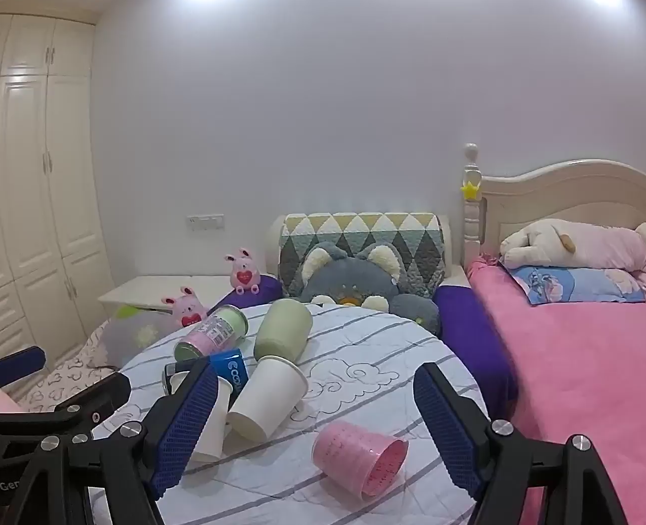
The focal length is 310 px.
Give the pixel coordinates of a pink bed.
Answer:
(596,369)

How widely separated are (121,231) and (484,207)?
80.25 inches

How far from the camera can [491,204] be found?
1132 millimetres

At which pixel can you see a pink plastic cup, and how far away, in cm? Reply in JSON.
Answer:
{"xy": [361, 461], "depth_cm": 20.9}

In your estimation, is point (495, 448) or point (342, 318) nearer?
point (495, 448)

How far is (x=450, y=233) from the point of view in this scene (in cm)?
123.4

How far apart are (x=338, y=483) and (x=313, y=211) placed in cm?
120.9

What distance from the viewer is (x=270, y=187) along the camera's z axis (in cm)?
137.2

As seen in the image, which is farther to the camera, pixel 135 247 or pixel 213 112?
pixel 135 247

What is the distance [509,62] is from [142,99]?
73.47 inches

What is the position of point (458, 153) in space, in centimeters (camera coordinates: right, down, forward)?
(55.4, -45.3, 113.1)

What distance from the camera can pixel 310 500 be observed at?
215mm

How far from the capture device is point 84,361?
3.593 feet

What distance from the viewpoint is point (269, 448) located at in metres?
0.281

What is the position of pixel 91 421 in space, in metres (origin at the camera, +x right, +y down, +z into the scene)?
(-0.101, 0.067, 0.093)

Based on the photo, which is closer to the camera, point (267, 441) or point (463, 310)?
point (267, 441)

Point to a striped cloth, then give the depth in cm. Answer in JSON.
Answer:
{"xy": [300, 520], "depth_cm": 19.4}

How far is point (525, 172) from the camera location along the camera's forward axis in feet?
3.528

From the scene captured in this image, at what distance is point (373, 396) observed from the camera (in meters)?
0.354

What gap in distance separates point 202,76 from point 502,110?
1.394 m
